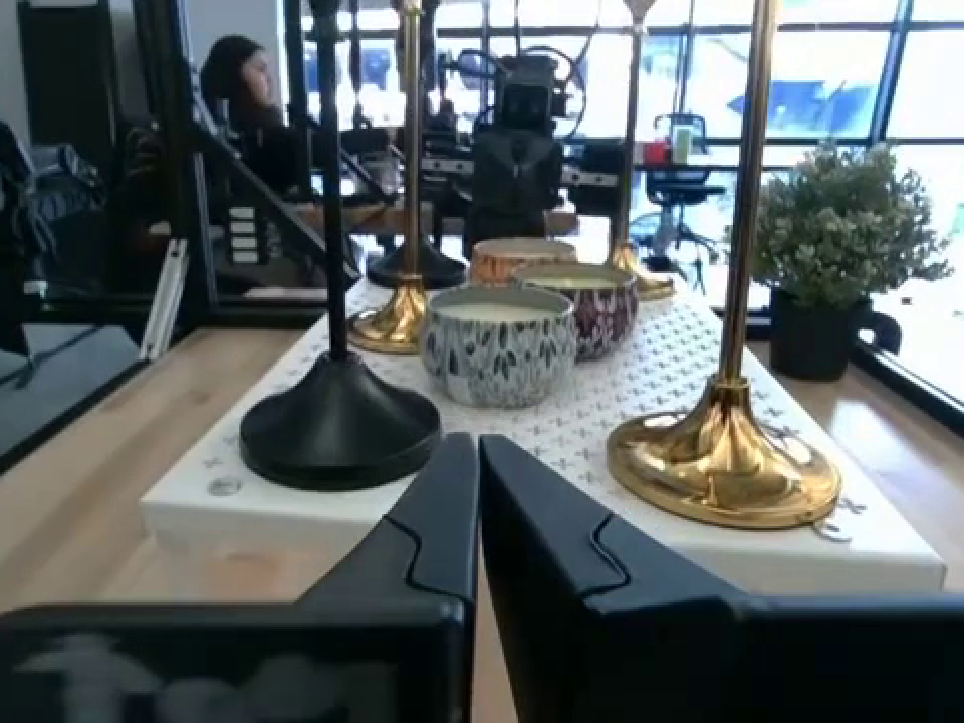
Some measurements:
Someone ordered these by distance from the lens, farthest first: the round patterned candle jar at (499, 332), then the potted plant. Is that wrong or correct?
Wrong.
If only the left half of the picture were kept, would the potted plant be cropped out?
Yes.
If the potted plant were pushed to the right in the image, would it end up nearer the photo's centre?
No.
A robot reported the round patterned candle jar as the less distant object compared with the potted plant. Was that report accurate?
Yes.
